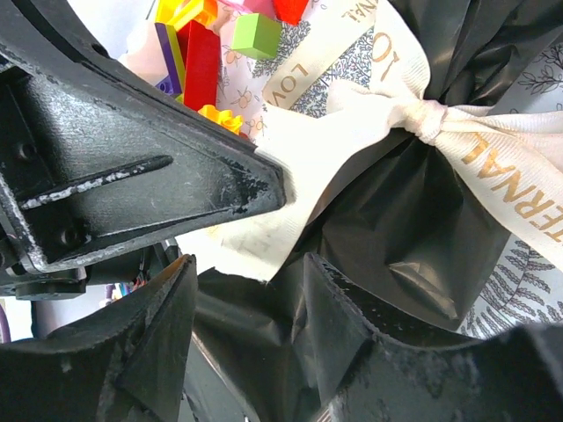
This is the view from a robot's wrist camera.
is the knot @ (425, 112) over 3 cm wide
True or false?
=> false
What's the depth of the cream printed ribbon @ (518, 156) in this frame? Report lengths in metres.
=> about 0.119 m
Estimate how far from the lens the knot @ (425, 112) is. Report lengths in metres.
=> about 0.126 m
